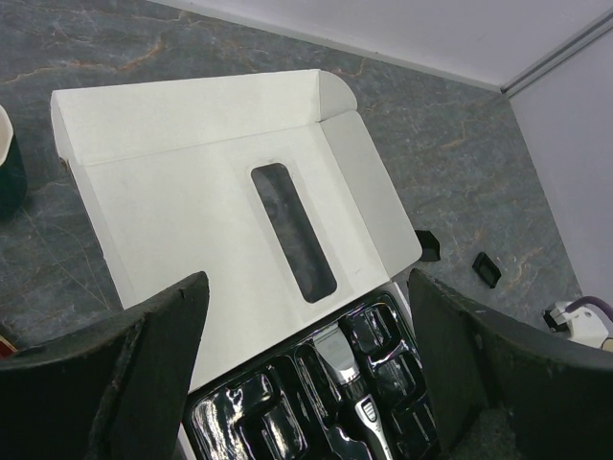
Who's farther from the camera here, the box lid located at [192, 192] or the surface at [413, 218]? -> The surface at [413, 218]
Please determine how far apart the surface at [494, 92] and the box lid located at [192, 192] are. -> 76.9cm
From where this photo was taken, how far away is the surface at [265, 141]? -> 40.7cm
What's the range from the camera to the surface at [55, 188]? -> 35.7cm
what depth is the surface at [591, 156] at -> 75.8cm
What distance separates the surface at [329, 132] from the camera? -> 44.7cm
